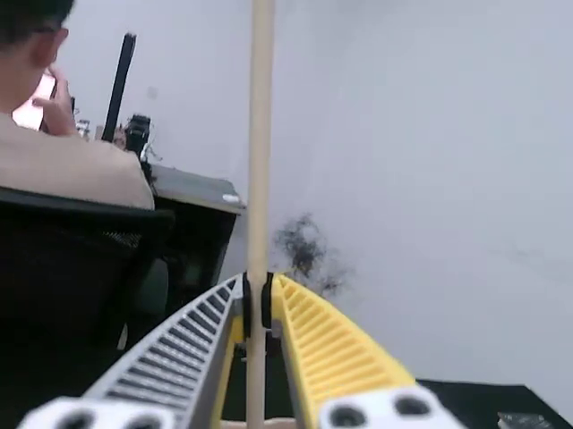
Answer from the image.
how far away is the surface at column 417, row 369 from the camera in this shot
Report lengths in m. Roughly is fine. It's about 1.09 meters away.
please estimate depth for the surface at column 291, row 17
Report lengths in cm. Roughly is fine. I'd estimate 198 centimeters.
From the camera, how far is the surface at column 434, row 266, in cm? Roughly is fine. Approximately 110 centimeters.
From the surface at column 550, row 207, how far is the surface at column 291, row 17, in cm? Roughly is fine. About 154 centimeters apart.
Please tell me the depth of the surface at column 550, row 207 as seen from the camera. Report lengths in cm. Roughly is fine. I'd estimate 86 centimeters.
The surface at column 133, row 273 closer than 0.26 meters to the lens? nope
